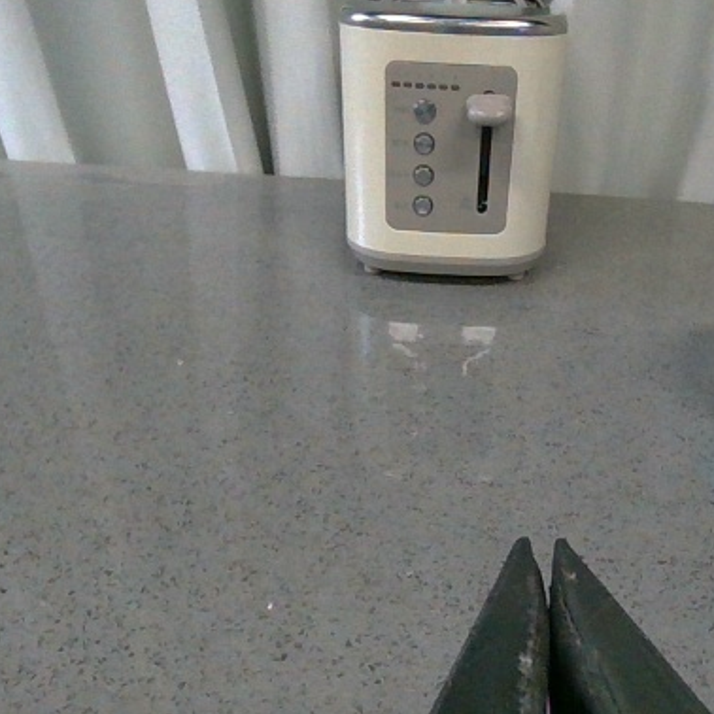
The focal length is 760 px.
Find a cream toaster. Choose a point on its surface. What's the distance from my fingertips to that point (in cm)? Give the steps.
Where the fingertips would meet: at (526, 566), depth: about 10.2 cm
Cream toaster: at (450, 74), depth: about 47.7 cm
Ahead = object depth - fingertip depth = 47.7 - 10.2 = 37.5 cm
Right of the fingertips: about -1.5 cm
Down from the fingertips: about -23.3 cm
Distance = sqrt(ahead^2 + right^2 + down^2) = sqrt(37.5^2 + (-1.5)^2 + (-23.3)^2) = 44.2 cm
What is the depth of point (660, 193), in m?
0.780
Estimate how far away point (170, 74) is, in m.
0.740
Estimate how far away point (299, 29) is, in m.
0.699
